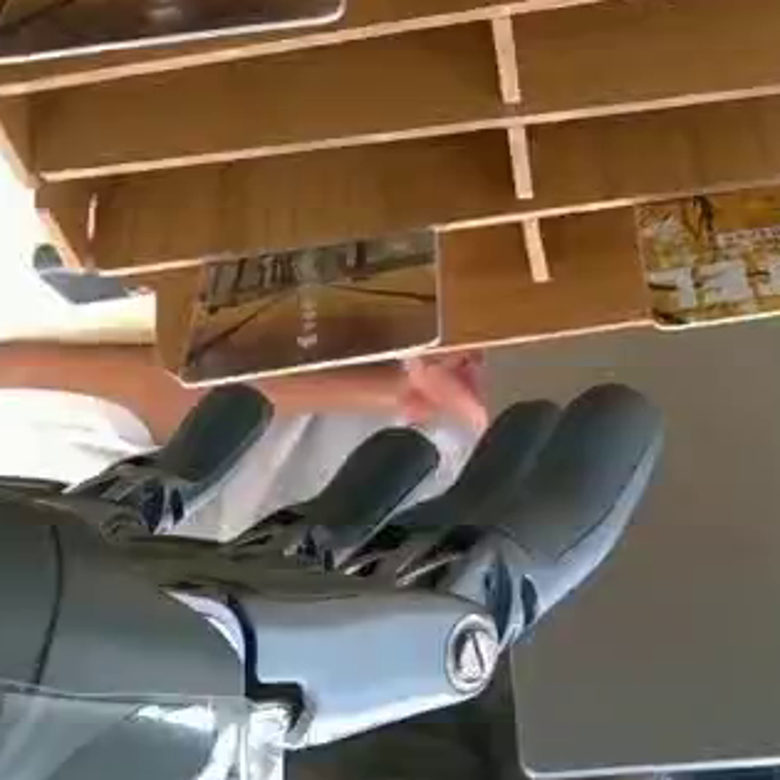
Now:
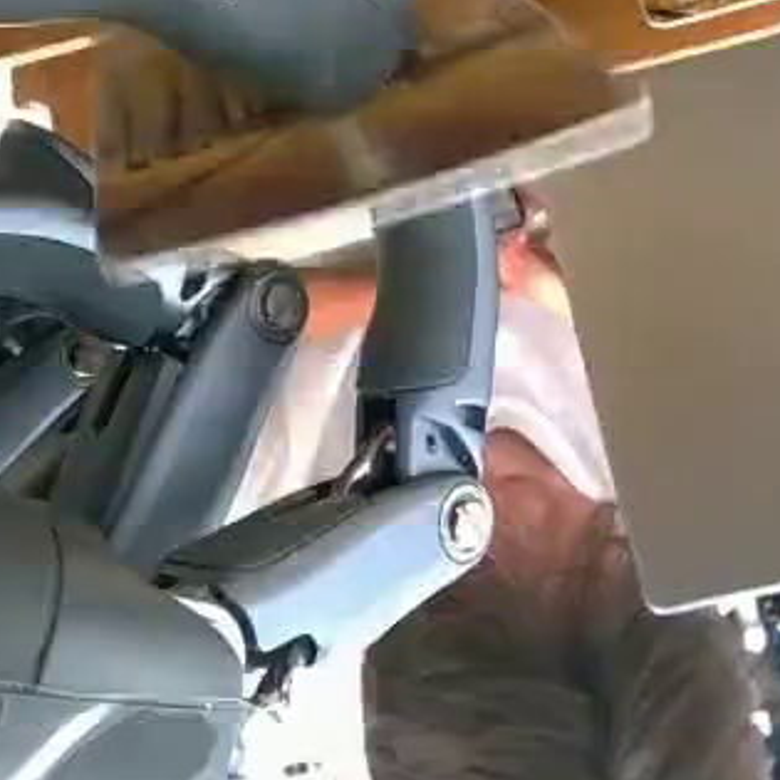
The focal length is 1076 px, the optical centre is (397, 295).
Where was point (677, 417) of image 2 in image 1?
[621, 603]
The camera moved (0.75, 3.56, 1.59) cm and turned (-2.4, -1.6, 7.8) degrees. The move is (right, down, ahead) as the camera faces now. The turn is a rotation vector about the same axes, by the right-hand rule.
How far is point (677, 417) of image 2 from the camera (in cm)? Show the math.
Same point in image 1: (621, 603)
Lens distortion: small
With the camera's turn undone = (621, 603) rotated by (2.4, 1.6, -7.8) degrees = (687, 522)
Parallax in y = 522 − 417 = 105 px
Pixels from centre = 522 − 295 = 227 px
Depth = (focal length × move down − pixels from centre × move ahead) ÷ parallax = (1076 × 3.56 − 227 × 1.59) ÷ 105 = (3830.56 − 360.93) ÷ 105 = 3469.63 ÷ 105 = 33.0 cm
